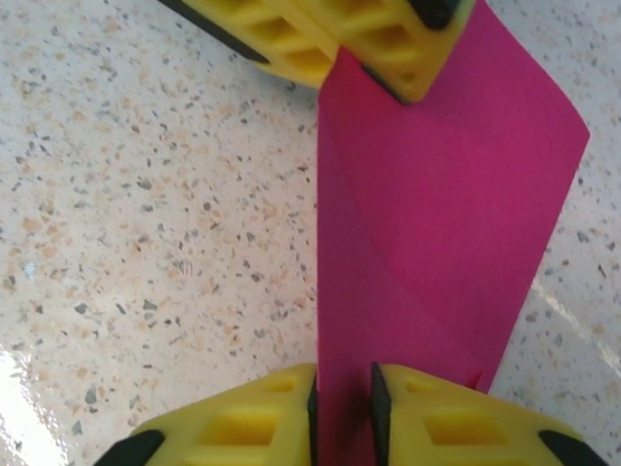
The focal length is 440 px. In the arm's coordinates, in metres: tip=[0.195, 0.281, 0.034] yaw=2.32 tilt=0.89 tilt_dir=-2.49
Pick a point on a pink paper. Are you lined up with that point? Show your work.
Pink paper: at (443, 190)
Going straight down, the gripper lands at: (347, 387)
Error right in the image ~ 0.032 m
Error up in the image ~ 0.056 m
Image right, in the arm's axes = (cos(yaw), sin(yaw)) = (cos(2.32), sin(2.32)) = (-0.681, 0.732)
Image up, in the arm's axes = (-sin(yaw), cos(yaw)) = (-0.732, -0.681)
Move = error right * image right + error up * image up = 0.032 * (-0.681, 0.732) + 0.056 * (-0.732, -0.681) = (-0.063, -0.015) m
Target = tip + move = (0.195, 0.281) + (-0.063, -0.015) = (0.132, 0.266) m
Length of the move = sqrt((-0.063)**2 + (-0.015)**2) = 0.065 m
Lined up (within 0.02 m)? 0.065 >= 0.02, so no
